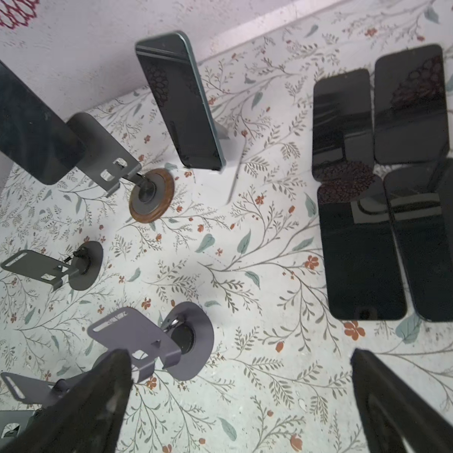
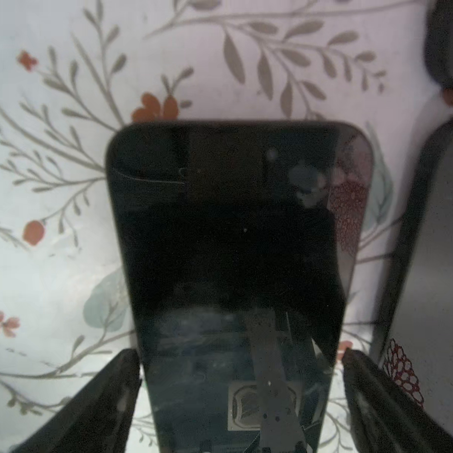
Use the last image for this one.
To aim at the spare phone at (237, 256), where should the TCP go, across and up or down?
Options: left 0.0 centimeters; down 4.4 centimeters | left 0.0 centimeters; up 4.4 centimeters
left 0.0 centimeters; up 4.4 centimeters
